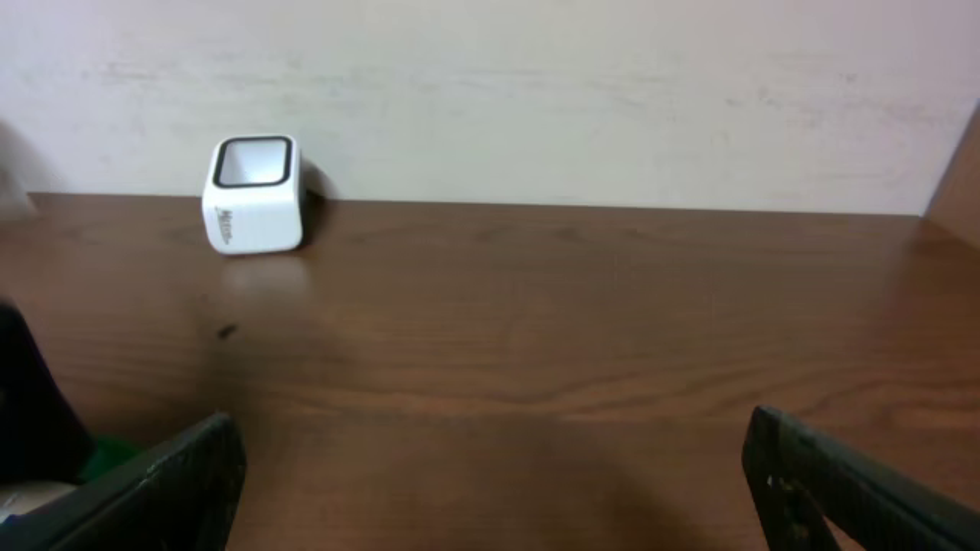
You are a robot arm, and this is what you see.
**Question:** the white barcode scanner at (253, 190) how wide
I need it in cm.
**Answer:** About 8.9 cm

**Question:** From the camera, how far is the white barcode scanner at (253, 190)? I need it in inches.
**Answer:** About 18.5 in

